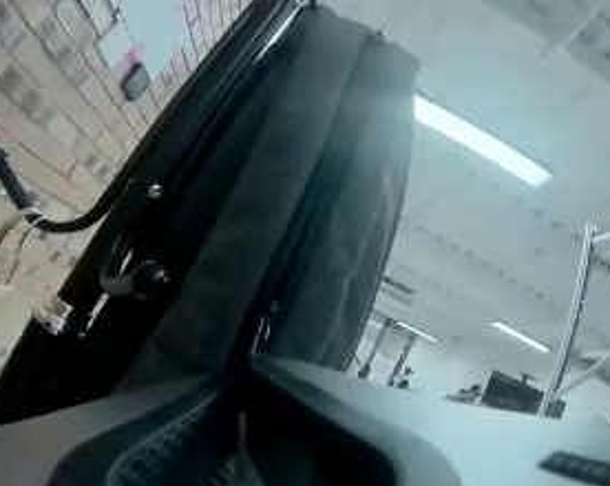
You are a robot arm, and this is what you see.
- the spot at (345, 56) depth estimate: 17.0 cm
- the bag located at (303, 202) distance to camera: 14.6 cm
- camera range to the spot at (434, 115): 182.3 cm
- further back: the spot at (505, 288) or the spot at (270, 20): The spot at (505, 288)
